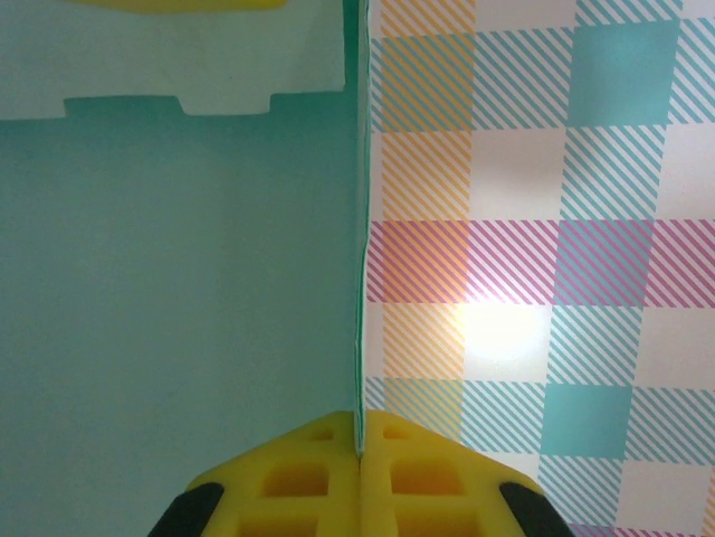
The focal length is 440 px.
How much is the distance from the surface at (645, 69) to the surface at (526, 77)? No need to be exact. approx 10 cm
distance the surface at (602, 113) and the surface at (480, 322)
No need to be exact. Roughly 23 cm in a straight line.
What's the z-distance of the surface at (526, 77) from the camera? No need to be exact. Around 41 cm.
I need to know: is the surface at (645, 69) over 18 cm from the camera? yes
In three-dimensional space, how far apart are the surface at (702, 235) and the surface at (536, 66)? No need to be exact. They're about 23 cm apart.
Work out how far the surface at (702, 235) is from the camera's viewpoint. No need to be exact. I'd estimate 42 cm.
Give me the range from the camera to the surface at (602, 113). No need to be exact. I'd say 41 cm.
